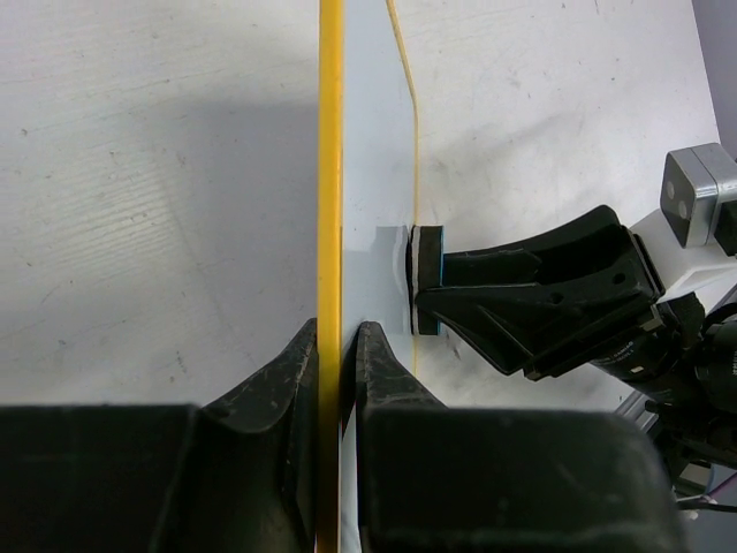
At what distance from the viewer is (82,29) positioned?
21.8 cm

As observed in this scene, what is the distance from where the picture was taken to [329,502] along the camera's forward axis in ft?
0.384

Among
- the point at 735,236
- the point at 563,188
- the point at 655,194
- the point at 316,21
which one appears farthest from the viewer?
the point at 655,194

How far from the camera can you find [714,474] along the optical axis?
51.9cm

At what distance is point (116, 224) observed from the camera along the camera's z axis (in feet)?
0.747

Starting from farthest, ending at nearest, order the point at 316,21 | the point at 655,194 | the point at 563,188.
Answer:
the point at 655,194
the point at 563,188
the point at 316,21

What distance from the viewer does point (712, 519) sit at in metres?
0.555

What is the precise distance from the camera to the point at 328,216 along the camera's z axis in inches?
5.21

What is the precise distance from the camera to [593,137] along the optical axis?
0.424 meters

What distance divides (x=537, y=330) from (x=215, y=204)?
20.0cm

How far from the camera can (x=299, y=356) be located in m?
0.115

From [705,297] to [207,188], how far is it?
581 millimetres

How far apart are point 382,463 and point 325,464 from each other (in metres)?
0.084

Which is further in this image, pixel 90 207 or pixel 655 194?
pixel 655 194

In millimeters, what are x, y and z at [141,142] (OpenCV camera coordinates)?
(-113, -72, 233)

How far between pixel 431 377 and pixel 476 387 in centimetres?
4.7

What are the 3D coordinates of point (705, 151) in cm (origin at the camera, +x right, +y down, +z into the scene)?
(17.9, -6.7, 23.2)

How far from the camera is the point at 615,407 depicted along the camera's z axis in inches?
17.63

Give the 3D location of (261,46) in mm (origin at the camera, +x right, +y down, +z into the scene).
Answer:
(-57, -137, 263)

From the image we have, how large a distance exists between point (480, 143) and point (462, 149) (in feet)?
0.068

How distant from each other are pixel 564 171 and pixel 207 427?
0.425m

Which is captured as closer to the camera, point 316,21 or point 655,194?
point 316,21

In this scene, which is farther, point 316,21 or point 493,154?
point 493,154
